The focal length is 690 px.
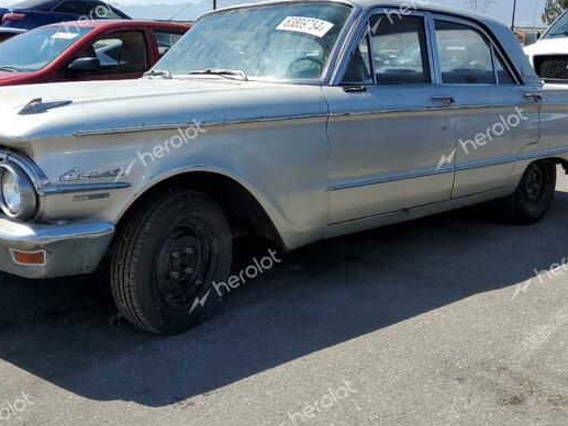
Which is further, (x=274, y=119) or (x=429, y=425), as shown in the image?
(x=274, y=119)

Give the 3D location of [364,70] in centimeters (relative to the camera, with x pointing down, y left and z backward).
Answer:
(-86, -48, -413)

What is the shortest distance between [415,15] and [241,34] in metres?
1.17

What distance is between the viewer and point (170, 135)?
3154mm

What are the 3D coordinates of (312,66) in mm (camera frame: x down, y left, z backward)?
(-855, -165, -3992)

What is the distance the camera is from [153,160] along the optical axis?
121 inches

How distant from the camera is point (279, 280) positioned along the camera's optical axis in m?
4.25

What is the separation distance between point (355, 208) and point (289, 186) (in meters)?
0.60

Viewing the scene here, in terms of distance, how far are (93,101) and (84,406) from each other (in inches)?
53.1

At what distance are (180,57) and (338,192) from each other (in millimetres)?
1468

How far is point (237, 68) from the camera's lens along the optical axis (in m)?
4.11

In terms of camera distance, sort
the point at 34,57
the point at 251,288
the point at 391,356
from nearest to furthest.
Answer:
the point at 391,356, the point at 251,288, the point at 34,57

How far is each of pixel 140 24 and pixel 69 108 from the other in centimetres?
413

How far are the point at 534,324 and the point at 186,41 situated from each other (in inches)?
111

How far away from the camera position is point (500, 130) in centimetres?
506

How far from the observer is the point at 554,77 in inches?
373

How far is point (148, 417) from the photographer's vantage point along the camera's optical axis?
2.67m

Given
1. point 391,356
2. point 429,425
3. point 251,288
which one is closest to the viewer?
point 429,425

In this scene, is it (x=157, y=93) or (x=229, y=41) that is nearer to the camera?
(x=157, y=93)

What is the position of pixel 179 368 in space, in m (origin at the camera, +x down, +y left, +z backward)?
(0.70, 0.47, -3.07)

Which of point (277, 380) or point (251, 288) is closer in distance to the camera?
point (277, 380)

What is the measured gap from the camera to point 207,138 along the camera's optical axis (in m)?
3.29

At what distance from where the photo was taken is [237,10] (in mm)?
4617
